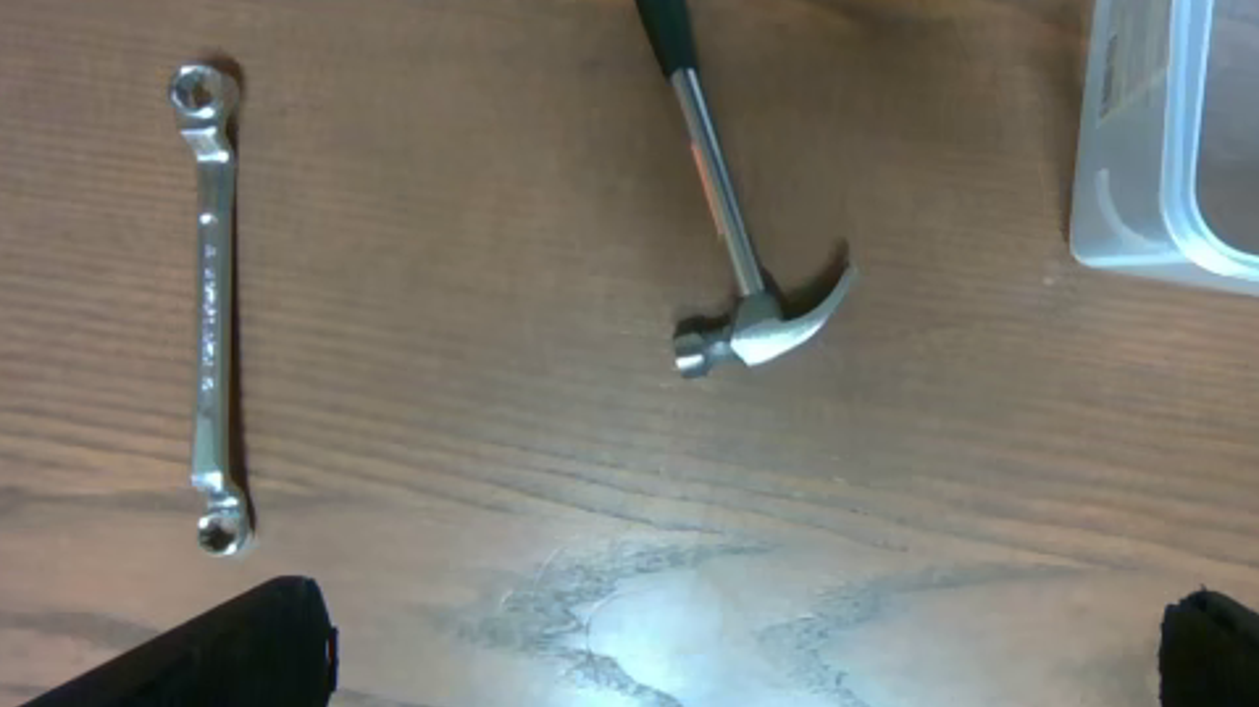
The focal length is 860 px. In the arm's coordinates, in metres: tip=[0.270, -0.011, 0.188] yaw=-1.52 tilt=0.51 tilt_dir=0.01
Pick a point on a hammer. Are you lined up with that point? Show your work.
Hammer: pixel (753, 337)
Going straight down, the gripper lands at: (729, 459)
Error right in the image: about 0.007 m
Error up in the image: about 0.042 m
Image right, in the arm's axes = (cos(yaw), sin(yaw)) = (cos(-1.52), sin(-1.52)) = (0.051, -0.999)
Image up, in the arm's axes = (-sin(yaw), cos(yaw)) = (0.999, 0.051)
Move = error right * image right + error up * image up = 0.007 * (0.051, -0.999) + 0.042 * (0.999, 0.051) = (0.042, -0.005) m
Goal = tip + move = (0.270, -0.011) + (0.042, -0.005) = (0.312, -0.016) m
Length of the move = sqrt(0.042^2 + (-0.005)^2) = 0.042 m
Lined up (within 0.02 m)? 0.042 >= 0.02, so no
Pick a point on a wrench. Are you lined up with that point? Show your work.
Wrench: pixel (203, 90)
Going straight down, the gripper lands at: (729, 459)
Error right in the image: about -0.184 m
Error up in the image: about 0.124 m
Image right, in the arm's axes = (cos(yaw), sin(yaw)) = (cos(-1.52), sin(-1.52)) = (0.051, -0.999)
Image up, in the arm's axes = (-sin(yaw), cos(yaw)) = (0.999, 0.051)
Move = error right * image right + error up * image up = -0.184 * (0.051, -0.999) + 0.124 * (0.999, 0.051) = (0.114, 0.190) m
Goal = tip + move = (0.270, -0.011) + (0.114, 0.190) = (0.384, 0.179) m
Length of the move = sqrt(0.114^2 + 0.190^2) = 0.222 m
Lined up (within 0.02 m)? 0.222 >= 0.02, so no
